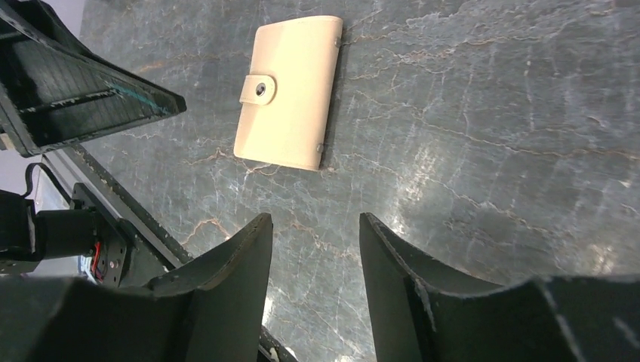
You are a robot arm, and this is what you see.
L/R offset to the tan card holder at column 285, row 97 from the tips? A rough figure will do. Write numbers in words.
Two centimetres to the left.
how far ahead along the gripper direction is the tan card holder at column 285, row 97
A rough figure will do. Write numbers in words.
Eleven centimetres.
